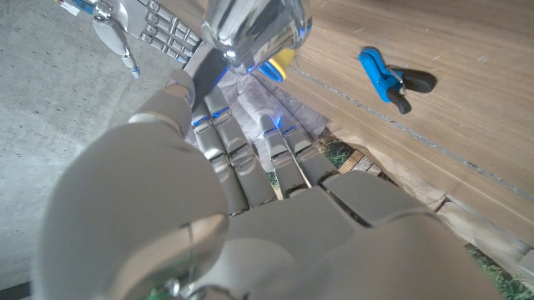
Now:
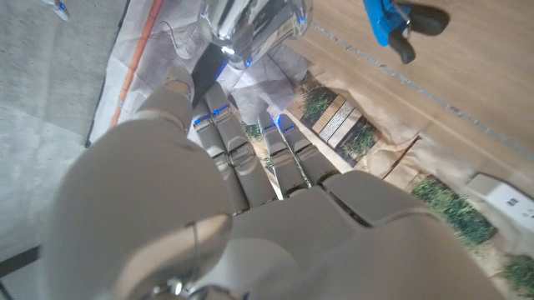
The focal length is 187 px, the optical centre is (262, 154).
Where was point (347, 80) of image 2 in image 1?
[364, 137]
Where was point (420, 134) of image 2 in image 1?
[448, 196]
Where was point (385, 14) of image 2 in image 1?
[382, 76]
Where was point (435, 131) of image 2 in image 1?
[465, 194]
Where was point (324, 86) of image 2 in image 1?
[341, 141]
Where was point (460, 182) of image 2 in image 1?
[510, 258]
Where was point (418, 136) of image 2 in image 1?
[446, 198]
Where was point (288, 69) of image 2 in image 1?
[307, 124]
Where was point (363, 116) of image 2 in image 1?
[382, 172]
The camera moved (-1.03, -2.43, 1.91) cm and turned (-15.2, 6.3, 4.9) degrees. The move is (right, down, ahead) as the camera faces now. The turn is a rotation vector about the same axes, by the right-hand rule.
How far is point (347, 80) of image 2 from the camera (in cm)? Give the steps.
In image 1: (364, 137)
Lens distortion: small, but non-square pixels can throw off triangulation
Estimated depth ≈ 48.6 cm
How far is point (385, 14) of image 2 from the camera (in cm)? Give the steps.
In image 1: (382, 76)
Lens distortion: small, but non-square pixels can throw off triangulation
Estimated depth ≈ 16.4 cm
